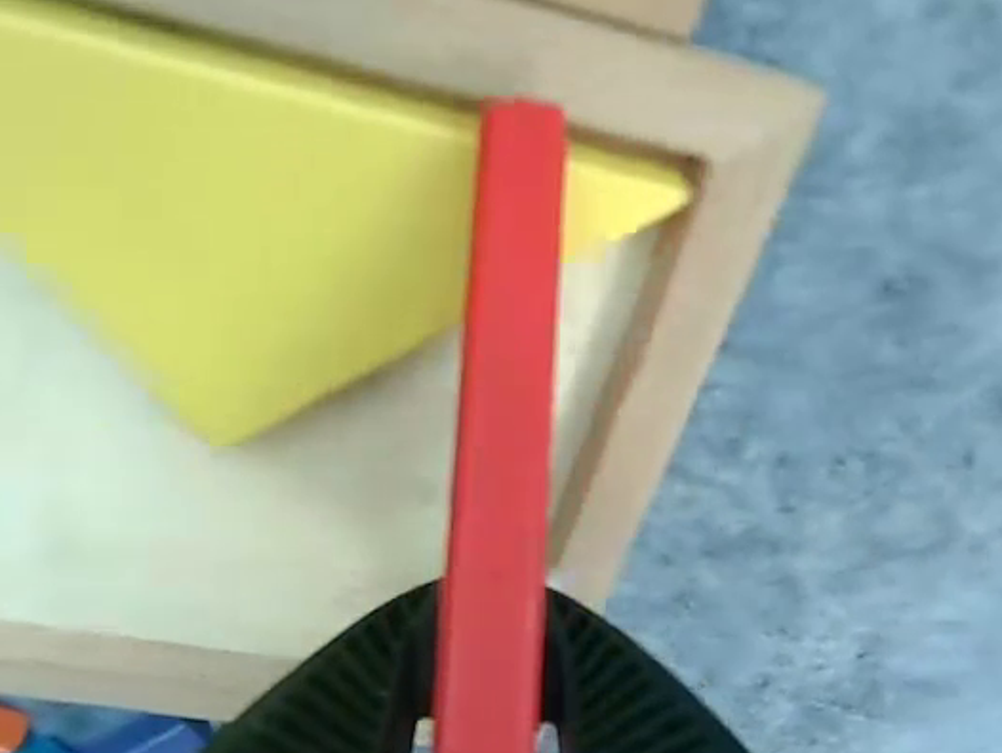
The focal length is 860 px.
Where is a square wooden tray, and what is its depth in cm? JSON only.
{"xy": [703, 334], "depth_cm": 10.7}
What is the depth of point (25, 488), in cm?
12.6
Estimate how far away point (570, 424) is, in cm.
12.2
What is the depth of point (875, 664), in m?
0.16
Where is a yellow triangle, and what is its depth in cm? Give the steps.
Position in the image: (231, 235)
Opposite edges: (126, 361), (211, 42)
Span in pixels = √((211 - 126)² + (361 - 42)²) = 330 px
Actual span ≈ 3.9 cm
Distance from the camera = focal length × actual span / span in pixels = 860 × 3.9 / 330 = 10.2 cm
